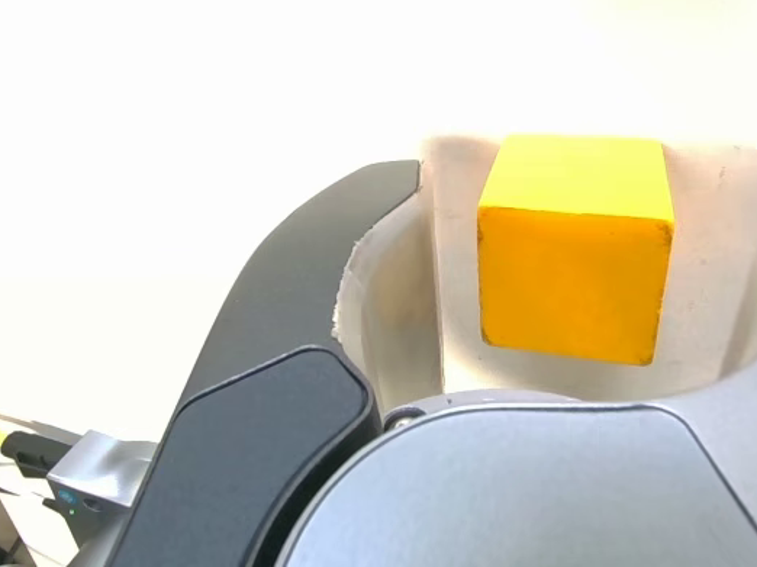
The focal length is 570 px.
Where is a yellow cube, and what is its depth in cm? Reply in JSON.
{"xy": [577, 222], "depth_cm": 10.6}
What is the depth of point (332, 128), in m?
0.162
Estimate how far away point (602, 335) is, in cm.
11.5
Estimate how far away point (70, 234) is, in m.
0.220
